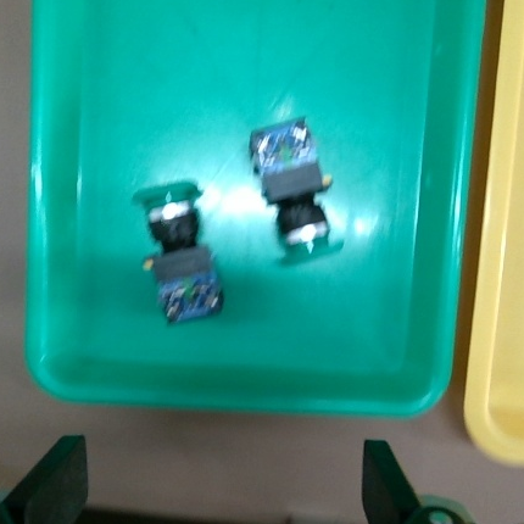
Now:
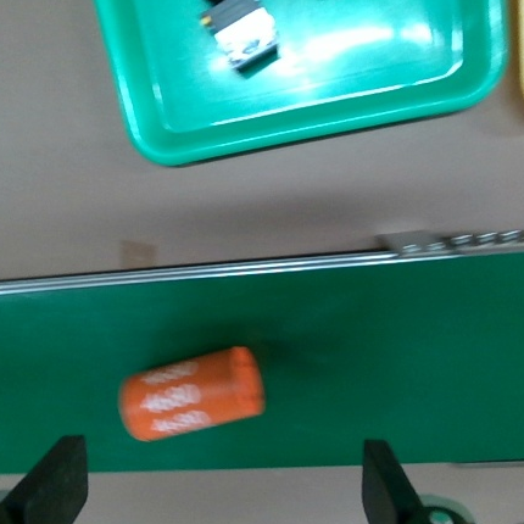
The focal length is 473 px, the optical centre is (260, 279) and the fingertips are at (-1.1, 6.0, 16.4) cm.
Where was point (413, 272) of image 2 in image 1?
out of view
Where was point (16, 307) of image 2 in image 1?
out of view
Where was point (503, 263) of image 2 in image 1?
out of view
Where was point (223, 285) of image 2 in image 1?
out of view
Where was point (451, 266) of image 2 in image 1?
out of view
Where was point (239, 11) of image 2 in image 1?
[188, 267]
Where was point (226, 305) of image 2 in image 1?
out of view
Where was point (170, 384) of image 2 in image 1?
out of view
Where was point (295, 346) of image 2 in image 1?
out of view
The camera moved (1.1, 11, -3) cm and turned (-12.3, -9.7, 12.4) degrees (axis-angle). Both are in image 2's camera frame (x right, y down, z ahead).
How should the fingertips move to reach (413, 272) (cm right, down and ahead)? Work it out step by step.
In image 1: out of view, so can't triangulate
Estimated depth ≈ 29.1 cm
Right of the camera = (x − centre x) × depth / focal length = (413 − 260) × 29.1 / 473 = 9.4 cm
Down from the camera = (y − centre y) × depth / focal length = (272 − 279) × 29.1 / 473 = -0.4 cm
Offset = (right, down, depth) − fingertips = (9.4, -0.4, 29.1) − (-1.1, 6.0, 16.4) = (10.5, -6.4, 12.7) cm
Between the fingers? no
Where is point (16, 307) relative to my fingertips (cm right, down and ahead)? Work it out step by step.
In image 1: out of view, so can't triangulate
Estimated depth ≈ 32.5 cm
Right of the camera = (x − centre x) × depth / focal length = (16 − 260) × 32.5 / 473 = -16.8 cm
Down from the camera = (y − centre y) × depth / focal length = (307 − 279) × 32.5 / 473 = 1.9 cm
Offset = (right, down, depth) − fingertips = (-16.8, 1.9, 32.5) − (-1.1, 6.0, 16.4) = (-15.7, -4.1, 16.1) cm
Between the fingers? no
